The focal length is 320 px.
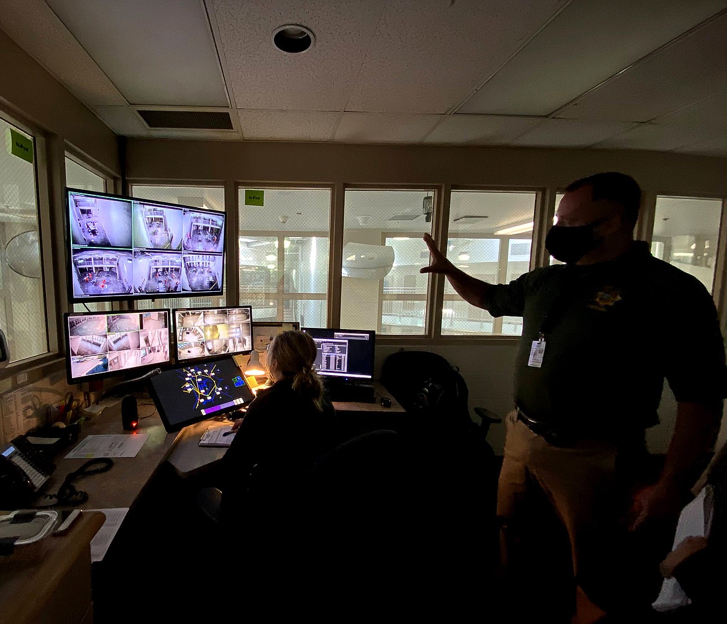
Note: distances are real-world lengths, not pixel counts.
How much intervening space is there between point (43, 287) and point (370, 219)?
2.39 meters

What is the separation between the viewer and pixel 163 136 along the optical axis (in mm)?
2537

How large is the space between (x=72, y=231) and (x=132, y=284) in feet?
1.32

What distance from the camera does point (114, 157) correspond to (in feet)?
8.11

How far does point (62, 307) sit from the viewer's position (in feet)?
6.31

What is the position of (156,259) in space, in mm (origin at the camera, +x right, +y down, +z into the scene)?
(-1356, -347, 2092)

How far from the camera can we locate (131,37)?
1506 millimetres

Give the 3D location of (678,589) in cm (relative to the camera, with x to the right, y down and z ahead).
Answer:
(107, 94, 108)

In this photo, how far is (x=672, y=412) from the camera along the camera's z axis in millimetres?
2893

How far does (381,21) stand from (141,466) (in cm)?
219

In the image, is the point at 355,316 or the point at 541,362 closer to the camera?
the point at 541,362

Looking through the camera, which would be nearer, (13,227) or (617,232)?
(617,232)

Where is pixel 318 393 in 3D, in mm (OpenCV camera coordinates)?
(-195, 353, 1383)

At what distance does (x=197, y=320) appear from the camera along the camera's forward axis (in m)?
2.20

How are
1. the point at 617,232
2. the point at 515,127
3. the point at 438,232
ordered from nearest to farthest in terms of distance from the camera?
the point at 617,232 → the point at 515,127 → the point at 438,232

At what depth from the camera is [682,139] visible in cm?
248

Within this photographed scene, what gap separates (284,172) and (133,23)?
1.31 metres

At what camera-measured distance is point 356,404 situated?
2.26 m

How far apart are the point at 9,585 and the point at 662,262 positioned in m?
1.96

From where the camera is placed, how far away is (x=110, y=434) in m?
1.63

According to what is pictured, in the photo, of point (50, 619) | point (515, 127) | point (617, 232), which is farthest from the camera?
point (515, 127)

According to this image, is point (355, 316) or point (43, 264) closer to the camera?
point (43, 264)

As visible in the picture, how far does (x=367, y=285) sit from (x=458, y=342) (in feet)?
3.29
